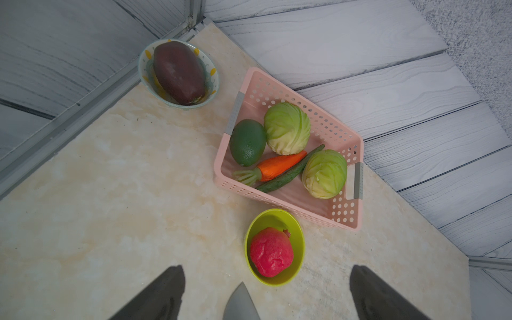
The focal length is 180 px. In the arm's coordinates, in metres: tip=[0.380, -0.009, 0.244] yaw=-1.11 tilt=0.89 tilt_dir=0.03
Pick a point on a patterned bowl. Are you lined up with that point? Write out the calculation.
Patterned bowl: pixel (146, 72)
Spot straight below the gripper: (197, 242)
Offset right in the image ~ -0.105 m
Offset up in the image ~ 0.235 m
Image right, in the arm's axes = (cos(yaw), sin(yaw)) = (cos(-1.11), sin(-1.11)) = (0.445, -0.896)
Image up, in the arm's axes = (-sin(yaw), cos(yaw)) = (0.896, 0.445)
Move = offset right * image right + offset up * image up = -0.105 * (0.445, -0.896) + 0.235 * (0.896, 0.445) = (0.164, 0.199) m
Target = tip + move = (0.380, -0.009) + (0.164, 0.199) = (0.544, 0.190) m
Length of the move = sqrt(0.164**2 + 0.199**2) = 0.258 m
Lined up (within 0.02 m)? 0.258 >= 0.02, so no
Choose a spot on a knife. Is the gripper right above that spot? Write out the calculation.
Knife: pixel (240, 309)
Spot straight below the gripper: (197, 242)
Offset right in the image ~ 0.075 m
Offset up in the image ~ -0.096 m
Image right, in the arm's axes = (cos(yaw), sin(yaw)) = (cos(-1.11), sin(-1.11)) = (0.445, -0.896)
Image up, in the arm's axes = (-sin(yaw), cos(yaw)) = (0.896, 0.445)
Move = offset right * image right + offset up * image up = 0.075 * (0.445, -0.896) + (-0.096) * (0.896, 0.445) = (-0.053, -0.110) m
Target = tip + move = (0.380, -0.009) + (-0.053, -0.110) = (0.327, -0.119) m
Length of the move = sqrt((-0.053)**2 + (-0.110)**2) = 0.122 m
Lined up (within 0.02 m)? 0.122 >= 0.02, so no
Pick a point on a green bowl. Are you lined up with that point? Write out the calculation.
Green bowl: pixel (274, 218)
Spot straight below the gripper: (197, 242)
Offset right in the image ~ 0.124 m
Offset up in the image ~ 0.036 m
Image right, in the arm's axes = (cos(yaw), sin(yaw)) = (cos(-1.11), sin(-1.11)) = (0.445, -0.896)
Image up, in the arm's axes = (-sin(yaw), cos(yaw)) = (0.896, 0.445)
Move = offset right * image right + offset up * image up = 0.124 * (0.445, -0.896) + 0.036 * (0.896, 0.445) = (0.087, -0.095) m
Target = tip + move = (0.380, -0.009) + (0.087, -0.095) = (0.467, -0.104) m
Length of the move = sqrt(0.087**2 + (-0.095)**2) = 0.129 m
Lined up (within 0.02 m)? 0.129 >= 0.02, so no
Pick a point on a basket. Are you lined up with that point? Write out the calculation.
Basket: pixel (338, 211)
Spot straight below the gripper: (197, 242)
Offset right in the image ~ 0.272 m
Offset up in the image ~ 0.050 m
Image right, in the arm's axes = (cos(yaw), sin(yaw)) = (cos(-1.11), sin(-1.11)) = (0.445, -0.896)
Image up, in the arm's axes = (-sin(yaw), cos(yaw)) = (0.896, 0.445)
Move = offset right * image right + offset up * image up = 0.272 * (0.445, -0.896) + 0.050 * (0.896, 0.445) = (0.166, -0.221) m
Target = tip + move = (0.380, -0.009) + (0.166, -0.221) = (0.546, -0.230) m
Length of the move = sqrt(0.166**2 + (-0.221)**2) = 0.276 m
Lined up (within 0.02 m)? 0.276 >= 0.02, so no
